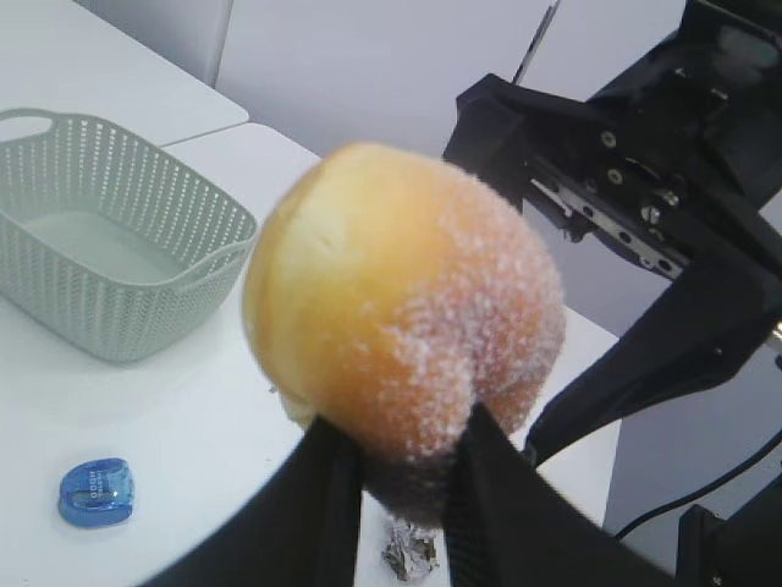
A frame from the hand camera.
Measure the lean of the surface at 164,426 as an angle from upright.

90 degrees

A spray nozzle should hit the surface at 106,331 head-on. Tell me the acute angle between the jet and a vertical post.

82 degrees

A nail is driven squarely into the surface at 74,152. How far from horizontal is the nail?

14 degrees

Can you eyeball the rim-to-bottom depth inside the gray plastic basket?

3.5 inches

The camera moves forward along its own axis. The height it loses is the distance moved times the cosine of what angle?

55 degrees

